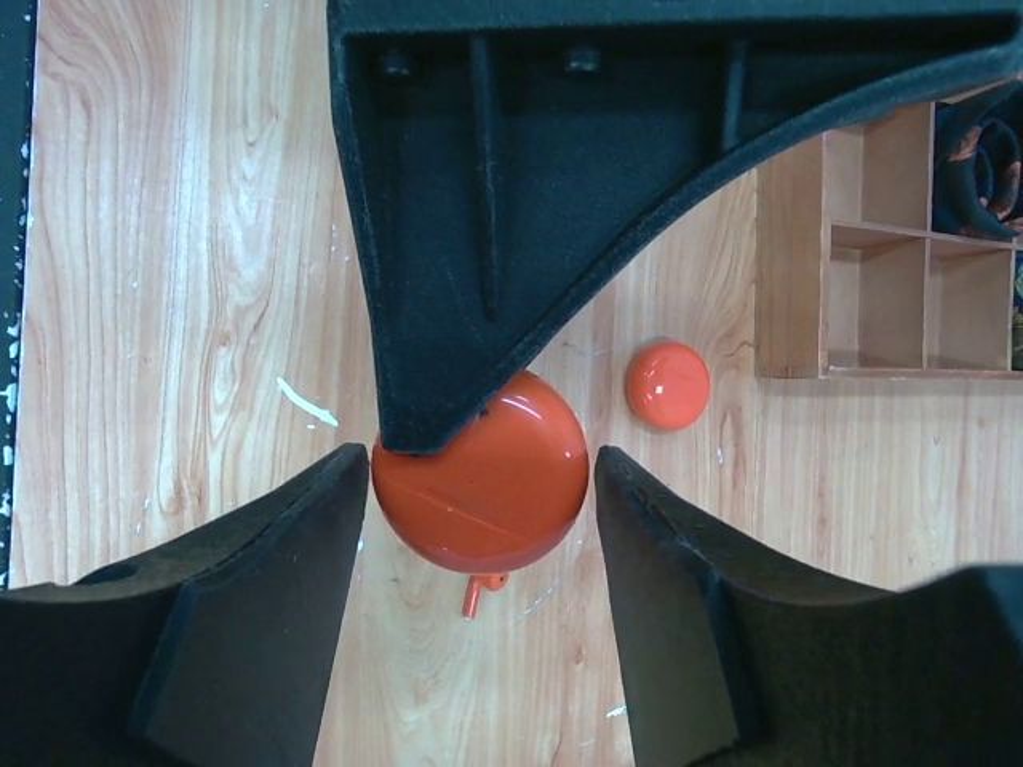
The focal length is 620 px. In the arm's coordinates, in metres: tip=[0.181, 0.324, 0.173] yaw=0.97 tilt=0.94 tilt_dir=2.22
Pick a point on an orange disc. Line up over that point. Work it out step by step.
Orange disc: pixel (488, 504)
Where the gripper would land: (479, 461)
Gap right in the picture ≈ -0.004 m
Gap up in the picture ≈ -0.007 m
Picture right, in the arm's axes = (cos(yaw), sin(yaw)) = (cos(0.97), sin(0.97)) = (0.565, 0.825)
Picture up, in the arm's axes = (-sin(yaw), cos(yaw)) = (-0.825, 0.565)
Move = gap right * picture right + gap up * picture up = -0.004 * (0.565, 0.825) + (-0.007) * (-0.825, 0.565) = (0.004, -0.007) m
New position = tip + move = (0.181, 0.324) + (0.004, -0.007) = (0.185, 0.317) m
Distance to move = sqrt(0.004^2 + (-0.007)^2) = 0.008 m
Lined up to begin with (within 0.02 m)? 0.008 < 0.02, so yes
